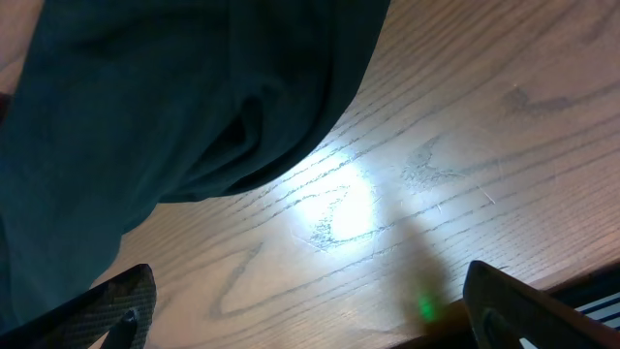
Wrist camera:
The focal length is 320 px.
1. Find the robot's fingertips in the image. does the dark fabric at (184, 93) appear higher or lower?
Higher
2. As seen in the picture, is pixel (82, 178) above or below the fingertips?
Above
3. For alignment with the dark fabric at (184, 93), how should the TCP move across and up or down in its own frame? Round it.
Left: 8 centimetres and up: 3 centimetres
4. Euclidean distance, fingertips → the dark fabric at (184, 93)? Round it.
Approx. 16 centimetres
